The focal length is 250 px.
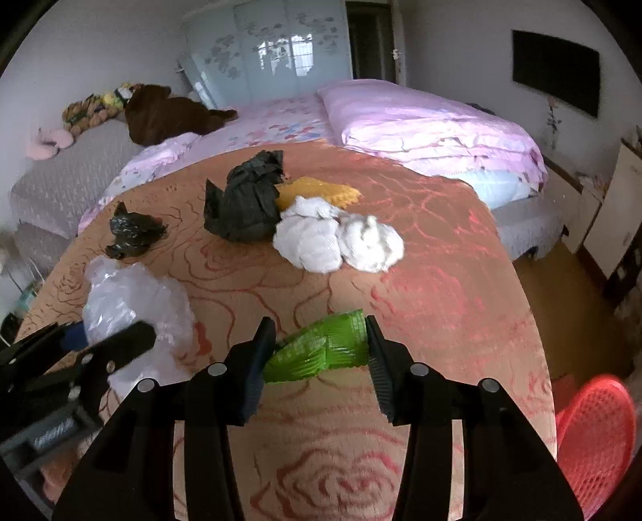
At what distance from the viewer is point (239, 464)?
0.09 meters

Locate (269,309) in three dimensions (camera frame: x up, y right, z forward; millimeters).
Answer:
(-30, -33, 162)

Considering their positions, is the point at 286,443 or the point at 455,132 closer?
the point at 286,443

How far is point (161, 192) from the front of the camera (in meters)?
0.32

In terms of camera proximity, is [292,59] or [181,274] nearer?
[181,274]

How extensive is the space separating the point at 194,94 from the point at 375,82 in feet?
8.13

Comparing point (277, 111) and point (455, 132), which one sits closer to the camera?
point (455, 132)

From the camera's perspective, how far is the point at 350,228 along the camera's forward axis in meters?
0.15

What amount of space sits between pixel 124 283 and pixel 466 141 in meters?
0.84

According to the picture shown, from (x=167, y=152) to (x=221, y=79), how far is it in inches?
108.71

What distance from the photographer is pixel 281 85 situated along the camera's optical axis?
2796 millimetres

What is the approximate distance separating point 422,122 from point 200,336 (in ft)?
2.43

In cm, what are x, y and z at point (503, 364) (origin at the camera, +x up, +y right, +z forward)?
(-6.3, 11.5, 11.3)

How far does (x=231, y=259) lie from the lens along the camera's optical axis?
0.20 m

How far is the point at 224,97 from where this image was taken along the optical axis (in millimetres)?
2794

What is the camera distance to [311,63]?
2589 mm

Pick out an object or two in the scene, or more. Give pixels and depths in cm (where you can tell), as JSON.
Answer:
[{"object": "red mesh basket", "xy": [593, 432]}, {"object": "green crinkled wrapper", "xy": [324, 345], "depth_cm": 9.7}]

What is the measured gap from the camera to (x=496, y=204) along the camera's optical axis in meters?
0.71
